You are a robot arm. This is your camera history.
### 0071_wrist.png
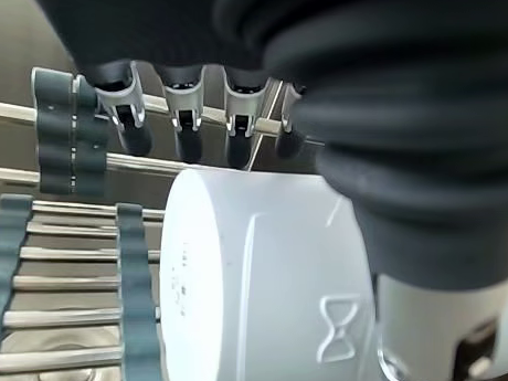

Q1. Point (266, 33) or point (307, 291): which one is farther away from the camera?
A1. Point (307, 291).

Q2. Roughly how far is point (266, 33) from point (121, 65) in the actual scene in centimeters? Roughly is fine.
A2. 6 centimeters.

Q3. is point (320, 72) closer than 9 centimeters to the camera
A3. Yes.

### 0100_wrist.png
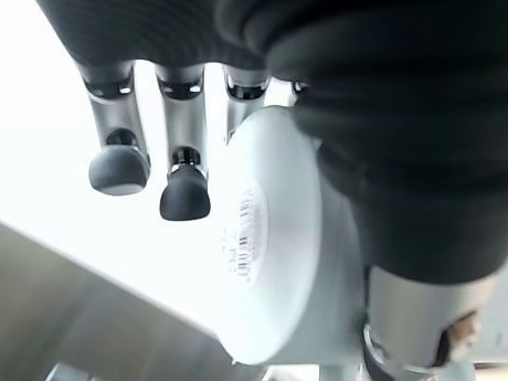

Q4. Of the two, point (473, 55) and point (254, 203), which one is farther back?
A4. Point (254, 203).

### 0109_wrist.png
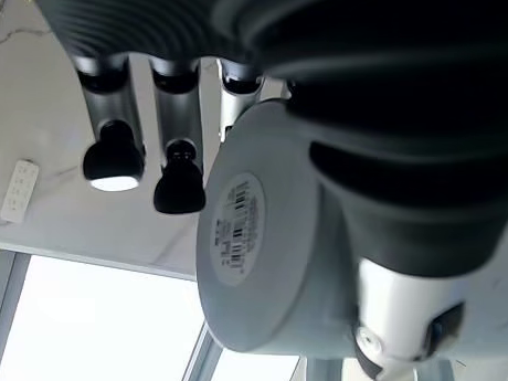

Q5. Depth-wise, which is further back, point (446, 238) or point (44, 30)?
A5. Point (44, 30).

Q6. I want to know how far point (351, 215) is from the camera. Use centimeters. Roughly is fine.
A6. 7 centimeters.

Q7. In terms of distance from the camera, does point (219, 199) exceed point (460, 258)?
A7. Yes.

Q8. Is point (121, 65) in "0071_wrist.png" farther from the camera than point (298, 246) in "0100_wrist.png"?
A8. Yes.

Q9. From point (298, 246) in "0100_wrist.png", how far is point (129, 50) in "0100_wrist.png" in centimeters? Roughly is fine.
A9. 7 centimeters.

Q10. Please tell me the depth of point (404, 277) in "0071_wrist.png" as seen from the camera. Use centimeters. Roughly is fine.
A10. 7 centimeters.

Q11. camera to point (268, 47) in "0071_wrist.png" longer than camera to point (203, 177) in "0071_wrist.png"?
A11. No.

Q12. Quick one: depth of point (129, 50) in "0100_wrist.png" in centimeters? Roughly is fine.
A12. 9 centimeters.

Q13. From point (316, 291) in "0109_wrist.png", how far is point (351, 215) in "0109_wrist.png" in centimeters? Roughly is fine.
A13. 2 centimeters.

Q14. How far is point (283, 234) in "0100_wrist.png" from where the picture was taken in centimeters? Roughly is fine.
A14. 9 centimeters.

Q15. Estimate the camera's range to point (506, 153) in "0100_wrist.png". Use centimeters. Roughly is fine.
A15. 5 centimeters.

